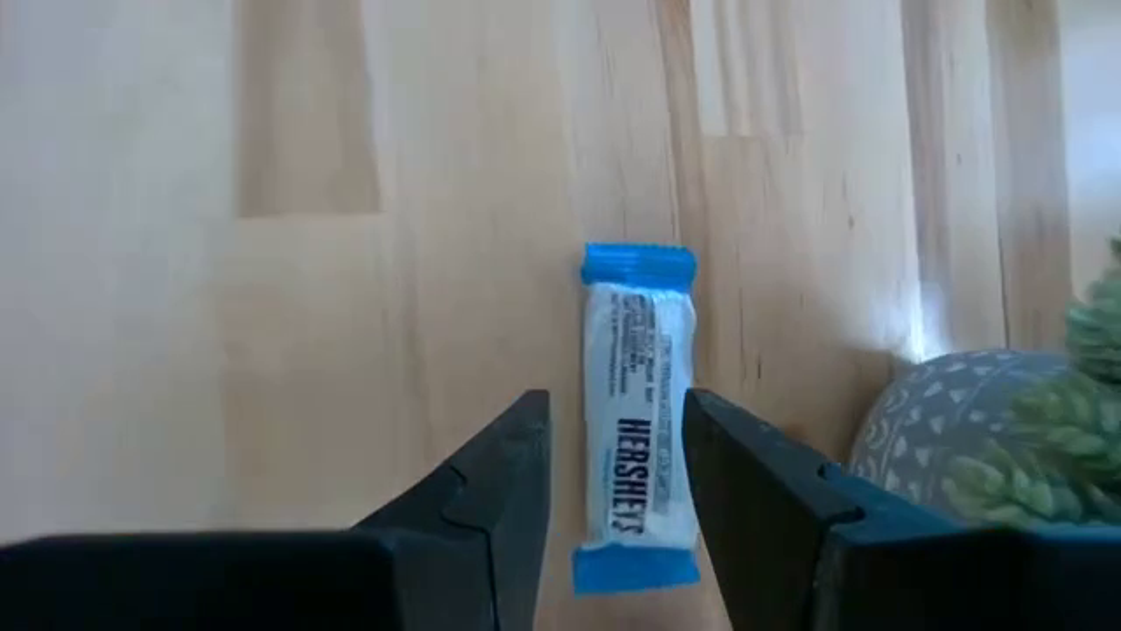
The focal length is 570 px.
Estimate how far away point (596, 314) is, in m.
0.151
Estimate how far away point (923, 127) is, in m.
0.204
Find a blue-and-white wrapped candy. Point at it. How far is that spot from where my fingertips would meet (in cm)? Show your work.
Where the fingertips would meet: at (626, 412), depth ≈ 10.9 cm
Blue-and-white wrapped candy: at (638, 412), depth ≈ 14.5 cm
Ahead = object depth - fingertip depth = 14.5 - 10.9 = 3.6 cm
Right of the fingertips ≈ 0.7 cm
Down from the fingertips ≈ 0.6 cm
Distance = sqrt(ahead^2 + right^2 + down^2) = sqrt(3.6^2 + 0.7^2 + 0.6^2) = 3.7 cm
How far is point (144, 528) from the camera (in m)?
0.126
